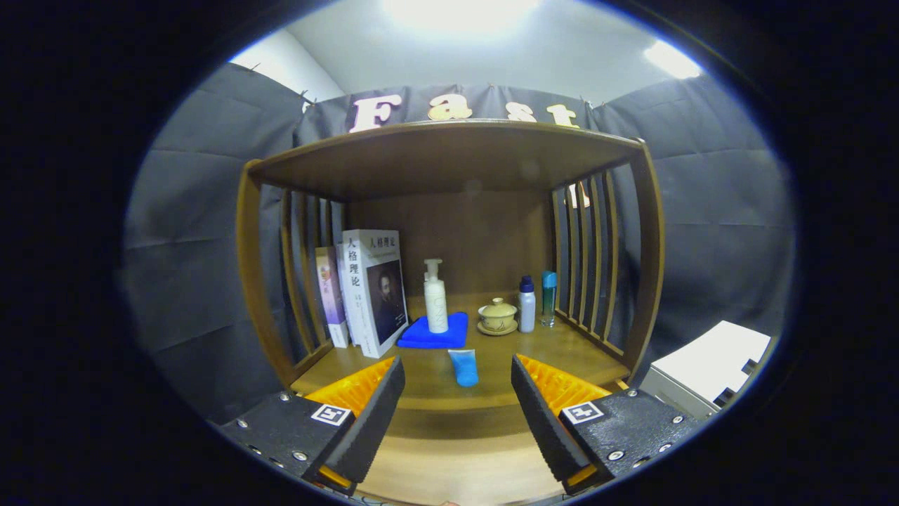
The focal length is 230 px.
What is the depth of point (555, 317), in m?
0.530
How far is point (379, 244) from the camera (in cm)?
41.4
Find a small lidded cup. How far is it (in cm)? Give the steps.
Position in the image: (497, 314)
Edge pixels: (479, 316), (515, 316)
Size in the image = 515 − 479 = 36 px
Real size ≈ 7.4 cm
Distance from the camera = focal length × real size / size in the image = 230 × 7.4 / 36 = 47.3 cm
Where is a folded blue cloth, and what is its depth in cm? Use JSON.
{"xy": [435, 341], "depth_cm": 42.8}
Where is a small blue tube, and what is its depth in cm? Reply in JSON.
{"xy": [463, 367], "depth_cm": 31.8}
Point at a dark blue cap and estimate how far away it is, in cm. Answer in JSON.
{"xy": [527, 283], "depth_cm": 45.5}
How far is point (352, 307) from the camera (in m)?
0.363
